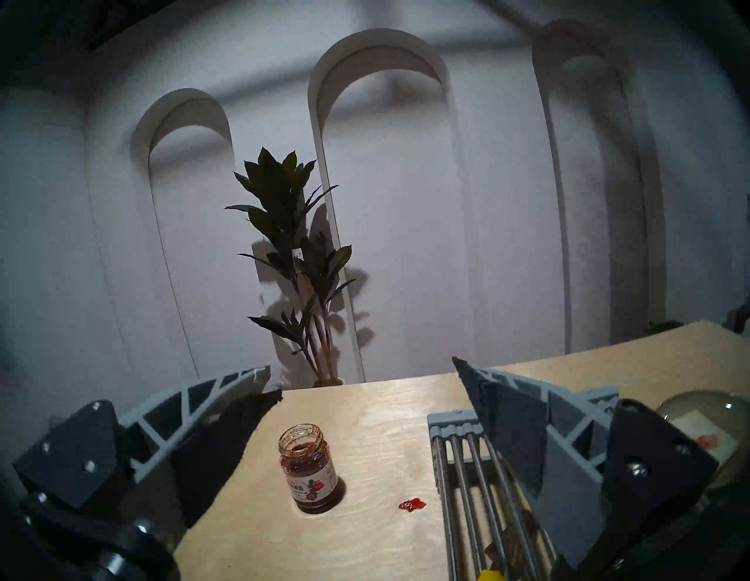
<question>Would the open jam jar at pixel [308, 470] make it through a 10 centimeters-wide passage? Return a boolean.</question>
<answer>true</answer>
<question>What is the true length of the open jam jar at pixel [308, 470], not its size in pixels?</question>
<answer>10.0 centimeters</answer>
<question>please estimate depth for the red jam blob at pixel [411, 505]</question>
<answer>28.9 centimeters</answer>
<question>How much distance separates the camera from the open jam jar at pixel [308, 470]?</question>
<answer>28.3 centimeters</answer>
